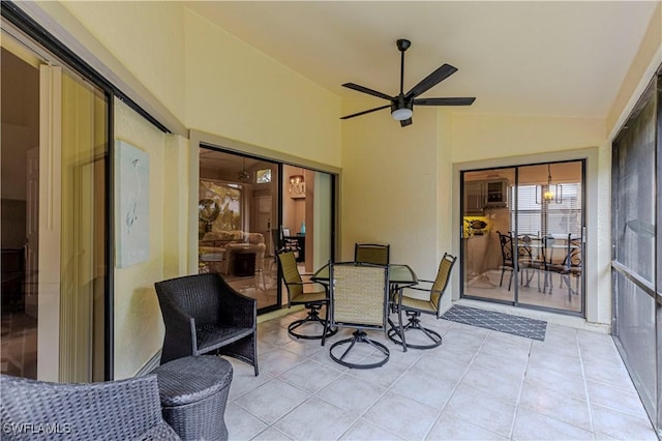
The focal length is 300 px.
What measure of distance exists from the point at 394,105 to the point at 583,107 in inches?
91.5

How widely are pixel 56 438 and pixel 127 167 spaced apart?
1.83 metres

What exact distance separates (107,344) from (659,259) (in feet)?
12.5

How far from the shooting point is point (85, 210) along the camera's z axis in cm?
185

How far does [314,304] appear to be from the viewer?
3615 millimetres

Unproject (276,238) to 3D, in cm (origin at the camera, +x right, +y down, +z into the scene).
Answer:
(-78, 26, 438)

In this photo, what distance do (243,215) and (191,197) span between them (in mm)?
877

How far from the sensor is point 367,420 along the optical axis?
2.10 meters

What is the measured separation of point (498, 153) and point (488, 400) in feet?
11.1

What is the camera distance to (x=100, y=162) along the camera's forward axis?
6.53 ft

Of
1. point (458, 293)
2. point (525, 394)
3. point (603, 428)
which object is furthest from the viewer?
point (458, 293)

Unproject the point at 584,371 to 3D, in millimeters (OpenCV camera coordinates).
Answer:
(2338, 1385, 2801)

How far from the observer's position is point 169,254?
122 inches

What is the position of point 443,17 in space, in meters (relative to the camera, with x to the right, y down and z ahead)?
(0.94, -1.70, 2.55)

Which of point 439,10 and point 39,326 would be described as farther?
point 439,10

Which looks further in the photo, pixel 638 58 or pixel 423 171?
pixel 423 171

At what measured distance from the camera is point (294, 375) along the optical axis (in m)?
2.71

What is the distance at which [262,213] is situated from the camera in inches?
166

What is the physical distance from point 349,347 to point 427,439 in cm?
135

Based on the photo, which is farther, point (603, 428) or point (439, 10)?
point (439, 10)

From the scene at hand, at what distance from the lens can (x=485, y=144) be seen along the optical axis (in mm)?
4559

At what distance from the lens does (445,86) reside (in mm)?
3734

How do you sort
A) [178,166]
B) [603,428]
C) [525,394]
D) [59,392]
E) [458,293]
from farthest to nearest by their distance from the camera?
[458,293] > [178,166] > [525,394] > [603,428] > [59,392]
